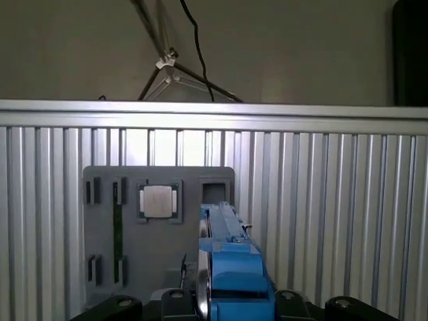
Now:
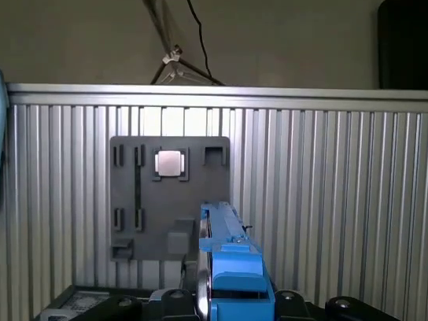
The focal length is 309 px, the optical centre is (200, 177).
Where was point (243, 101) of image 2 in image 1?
[248, 121]
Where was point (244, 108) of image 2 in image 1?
[251, 131]
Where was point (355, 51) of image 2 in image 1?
[367, 54]
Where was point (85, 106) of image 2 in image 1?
[52, 128]
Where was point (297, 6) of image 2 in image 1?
[304, 5]
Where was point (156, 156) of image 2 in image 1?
[141, 192]
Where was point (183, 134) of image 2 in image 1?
[176, 163]
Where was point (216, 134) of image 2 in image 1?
[217, 163]
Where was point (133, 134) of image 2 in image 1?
[112, 163]
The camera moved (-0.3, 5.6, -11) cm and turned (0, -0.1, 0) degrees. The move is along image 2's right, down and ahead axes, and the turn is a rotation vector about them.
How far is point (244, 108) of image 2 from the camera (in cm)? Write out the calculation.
Same point in image 1: (251, 131)
Lens distortion: small
With the camera's turn undone = (251, 131) rotated by (0, 0.1, 0) degrees = (252, 131)
Disparity in y = 131 - 108 = 23 px
Pixels from centre = 131 - 177 = -46 px
Depth = (focal length * move down - pixels from centre * move ahead) / disparity = (309 * 5.6 - (-46) * (-11)) / 23 = (1730.4 - 506) / 23 = 1224.4 / 23 = 53.2 cm
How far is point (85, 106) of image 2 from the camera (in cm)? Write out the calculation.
Same point in image 1: (52, 128)
Lens distortion: small
With the camera's turn undone = (52, 128) rotated by (0, 0.1, 0) degrees = (53, 128)
Disparity in x = 53 - 85 = -32 px
Pixels from centre = 53 - 200 = -147 px
Depth = (focal length * move right - pixels from centre * move ahead) / disparity = (309 * (-0.3) - (-147) * (-11)) / (-32) = (-92.7 - 1617) / (-32) = -1709.7 / (-32) = 53.4 cm
